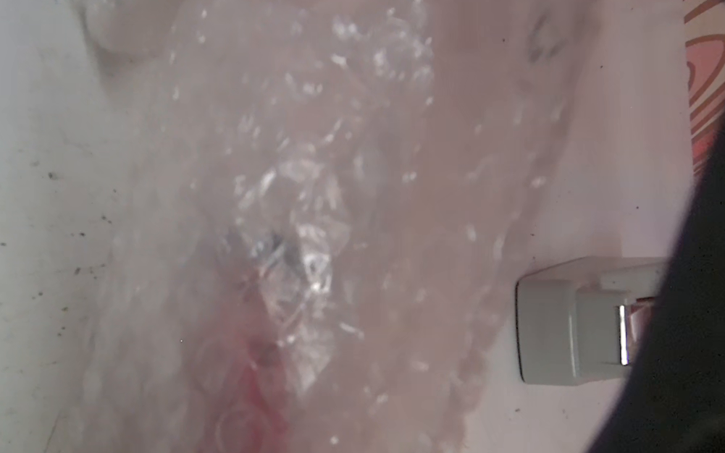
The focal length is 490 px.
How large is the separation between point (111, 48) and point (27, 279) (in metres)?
0.060

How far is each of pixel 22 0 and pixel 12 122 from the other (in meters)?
0.027

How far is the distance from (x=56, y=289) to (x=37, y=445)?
3.6 centimetres

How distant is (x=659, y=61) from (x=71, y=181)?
1.603 feet

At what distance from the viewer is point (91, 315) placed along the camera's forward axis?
0.360ft

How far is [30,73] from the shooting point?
10.5cm

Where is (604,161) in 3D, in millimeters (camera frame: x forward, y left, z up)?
(385, -150, 35)

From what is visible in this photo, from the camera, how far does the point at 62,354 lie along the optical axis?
103 millimetres

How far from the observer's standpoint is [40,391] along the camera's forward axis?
3.86 inches

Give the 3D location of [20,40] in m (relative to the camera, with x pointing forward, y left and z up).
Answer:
(0.105, 0.080, 0.042)

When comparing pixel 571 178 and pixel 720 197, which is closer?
pixel 720 197

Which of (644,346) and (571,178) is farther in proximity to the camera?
(571,178)

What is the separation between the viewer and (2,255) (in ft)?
0.313

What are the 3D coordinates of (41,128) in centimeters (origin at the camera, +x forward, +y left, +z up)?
(10.6, 7.7, 2.3)

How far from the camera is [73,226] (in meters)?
0.109

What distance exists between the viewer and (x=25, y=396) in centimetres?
9.5

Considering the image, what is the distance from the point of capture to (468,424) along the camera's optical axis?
0.239 meters

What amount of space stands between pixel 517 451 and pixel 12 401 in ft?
0.817

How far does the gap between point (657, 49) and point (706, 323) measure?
486 millimetres

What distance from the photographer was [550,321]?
0.272 metres
